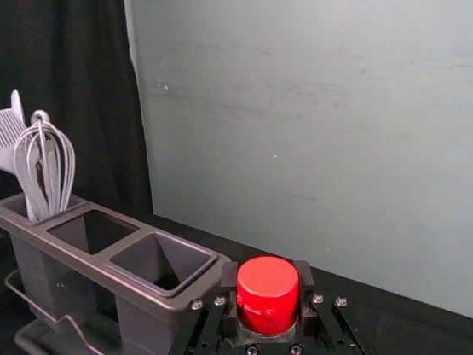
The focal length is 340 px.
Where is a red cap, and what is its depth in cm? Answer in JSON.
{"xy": [268, 295], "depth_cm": 12.7}
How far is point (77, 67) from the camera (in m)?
0.841
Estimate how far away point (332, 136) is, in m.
0.712
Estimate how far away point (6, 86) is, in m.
0.759
